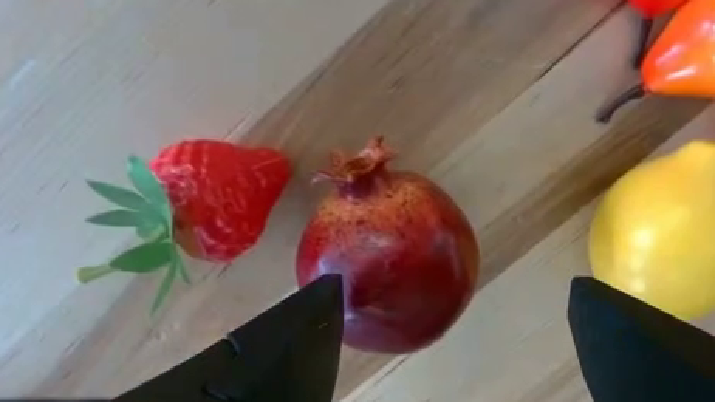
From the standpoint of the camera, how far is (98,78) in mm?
134

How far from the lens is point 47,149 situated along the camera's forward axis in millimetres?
139

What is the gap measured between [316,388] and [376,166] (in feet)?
0.184

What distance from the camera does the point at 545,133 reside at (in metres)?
0.148

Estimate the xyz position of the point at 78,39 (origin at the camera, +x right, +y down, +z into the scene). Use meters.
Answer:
(-0.068, -0.040, 0.131)

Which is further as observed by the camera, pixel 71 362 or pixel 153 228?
pixel 71 362

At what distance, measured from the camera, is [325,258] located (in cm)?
11.9

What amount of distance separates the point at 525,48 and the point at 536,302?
0.281ft

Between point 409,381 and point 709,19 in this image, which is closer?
point 709,19

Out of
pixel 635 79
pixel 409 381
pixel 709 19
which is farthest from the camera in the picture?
pixel 409 381

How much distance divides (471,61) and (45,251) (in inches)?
5.16

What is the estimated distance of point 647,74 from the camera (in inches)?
5.36

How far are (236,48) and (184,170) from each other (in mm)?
36

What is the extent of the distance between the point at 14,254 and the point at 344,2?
0.115m

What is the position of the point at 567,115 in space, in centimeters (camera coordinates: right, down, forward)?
(6.4, -2.6, 14.7)

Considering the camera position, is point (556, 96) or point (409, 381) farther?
point (409, 381)

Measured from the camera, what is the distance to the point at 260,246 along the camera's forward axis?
154 millimetres

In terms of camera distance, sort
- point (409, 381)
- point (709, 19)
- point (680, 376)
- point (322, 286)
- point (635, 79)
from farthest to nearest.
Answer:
point (409, 381) > point (635, 79) > point (709, 19) > point (322, 286) > point (680, 376)

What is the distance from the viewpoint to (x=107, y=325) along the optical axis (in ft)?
0.520

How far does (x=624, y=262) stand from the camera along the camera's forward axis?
5.17 inches

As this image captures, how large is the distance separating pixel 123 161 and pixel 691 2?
0.157 meters

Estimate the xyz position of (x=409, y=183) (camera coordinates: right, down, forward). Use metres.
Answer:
(0.013, -0.004, 0.122)

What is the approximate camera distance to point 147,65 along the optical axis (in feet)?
0.440
